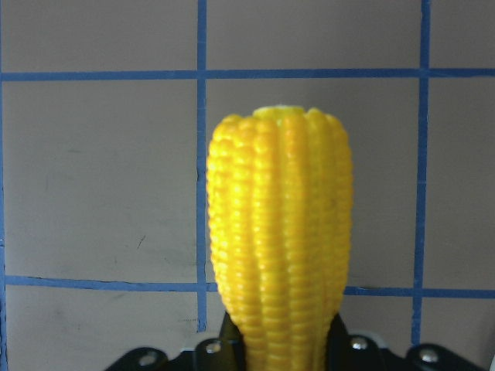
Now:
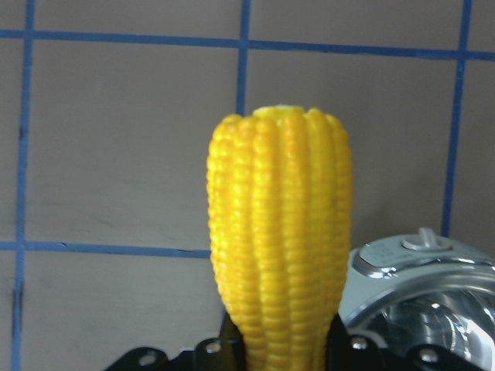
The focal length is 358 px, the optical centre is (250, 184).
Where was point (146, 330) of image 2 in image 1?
hidden
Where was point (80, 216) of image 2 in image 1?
hidden
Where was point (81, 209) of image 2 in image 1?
hidden
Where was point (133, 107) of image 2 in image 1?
hidden
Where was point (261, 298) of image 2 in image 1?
moved
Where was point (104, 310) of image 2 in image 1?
hidden
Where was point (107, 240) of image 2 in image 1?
hidden
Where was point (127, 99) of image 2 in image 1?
hidden
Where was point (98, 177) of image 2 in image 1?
hidden
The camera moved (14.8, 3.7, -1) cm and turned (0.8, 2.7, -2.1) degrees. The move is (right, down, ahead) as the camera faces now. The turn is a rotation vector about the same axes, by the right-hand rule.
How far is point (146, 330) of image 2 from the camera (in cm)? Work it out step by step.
Match in image 1: hidden, so can't triangulate
Depth ≈ 41.8 cm
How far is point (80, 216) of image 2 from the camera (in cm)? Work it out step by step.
Match in image 1: hidden, so can't triangulate
Depth ≈ 41.4 cm
